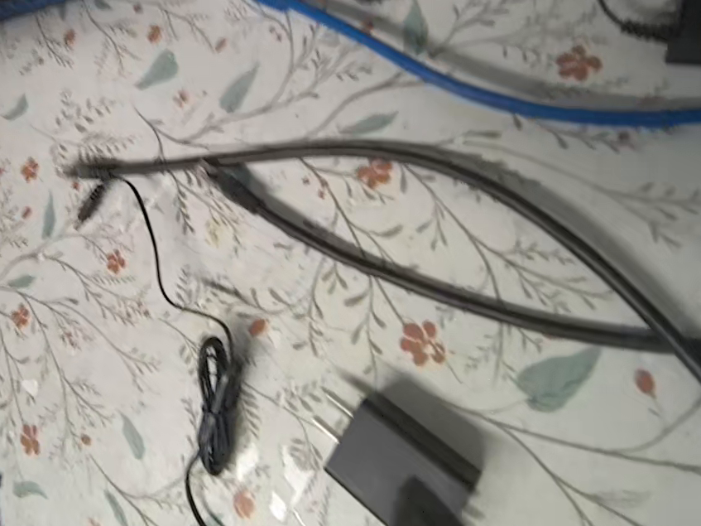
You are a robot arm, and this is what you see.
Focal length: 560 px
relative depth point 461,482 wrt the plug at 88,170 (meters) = -0.079
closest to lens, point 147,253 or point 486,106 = point 486,106
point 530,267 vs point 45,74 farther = point 45,74
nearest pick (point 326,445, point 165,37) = point 326,445
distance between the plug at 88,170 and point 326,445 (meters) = 0.201
